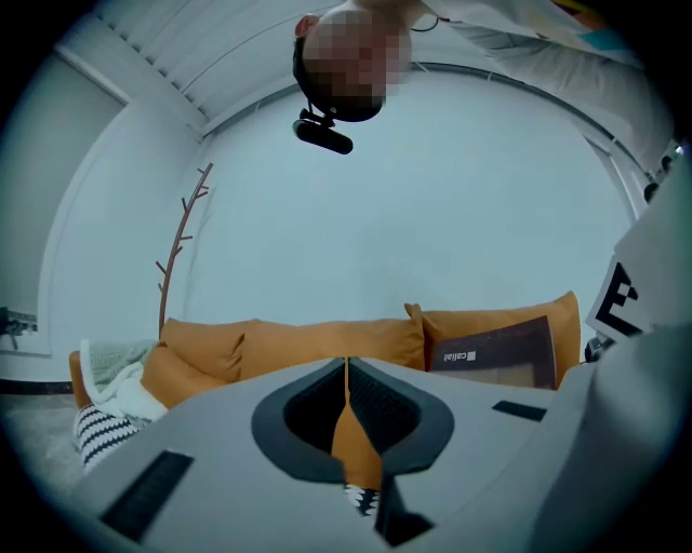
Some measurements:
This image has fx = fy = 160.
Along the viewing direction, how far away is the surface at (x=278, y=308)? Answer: 636mm.
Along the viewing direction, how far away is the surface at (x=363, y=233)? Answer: 608mm.
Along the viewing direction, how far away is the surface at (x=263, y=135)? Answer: 950mm.
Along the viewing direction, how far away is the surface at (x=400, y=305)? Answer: 528mm.
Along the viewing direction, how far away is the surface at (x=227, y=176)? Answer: 936mm.
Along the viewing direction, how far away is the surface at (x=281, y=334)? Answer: 391mm.
